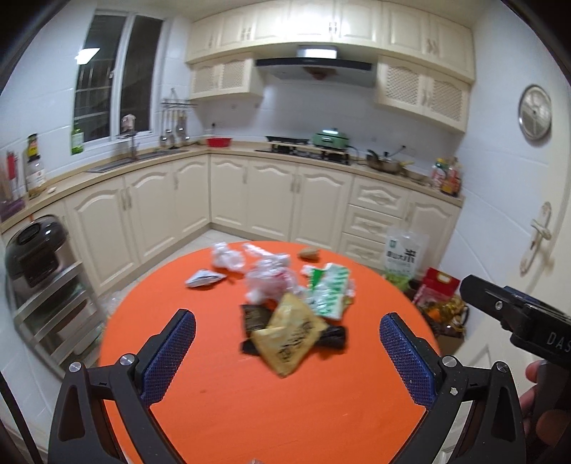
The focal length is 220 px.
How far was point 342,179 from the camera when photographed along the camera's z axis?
1.653 m

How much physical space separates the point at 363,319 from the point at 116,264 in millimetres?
1415

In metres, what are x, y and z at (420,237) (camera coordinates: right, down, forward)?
(1.016, -0.089, 1.517)

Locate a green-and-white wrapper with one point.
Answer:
(330,291)

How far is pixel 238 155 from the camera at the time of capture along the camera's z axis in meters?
1.851

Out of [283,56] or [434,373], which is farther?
[283,56]

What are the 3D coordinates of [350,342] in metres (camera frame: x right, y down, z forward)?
(0.102, 0.145, 0.329)

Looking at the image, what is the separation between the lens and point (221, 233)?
2054 millimetres

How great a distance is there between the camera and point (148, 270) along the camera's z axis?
1.429m

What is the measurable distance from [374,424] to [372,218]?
1651 mm

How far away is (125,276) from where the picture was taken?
4.044 ft

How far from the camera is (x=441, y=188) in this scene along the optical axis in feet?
4.653

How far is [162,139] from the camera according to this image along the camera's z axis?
1757 millimetres

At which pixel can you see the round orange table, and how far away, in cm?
(286,403), 24.1 cm

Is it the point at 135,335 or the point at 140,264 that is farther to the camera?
the point at 140,264

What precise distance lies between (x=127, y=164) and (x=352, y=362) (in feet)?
4.800

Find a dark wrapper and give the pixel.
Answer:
(255, 318)

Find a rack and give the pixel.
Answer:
(49,290)

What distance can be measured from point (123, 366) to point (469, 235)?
63.31 inches

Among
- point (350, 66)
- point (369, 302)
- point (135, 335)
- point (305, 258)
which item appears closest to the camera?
point (135, 335)

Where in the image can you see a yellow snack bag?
(289, 337)

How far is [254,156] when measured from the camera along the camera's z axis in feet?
5.929
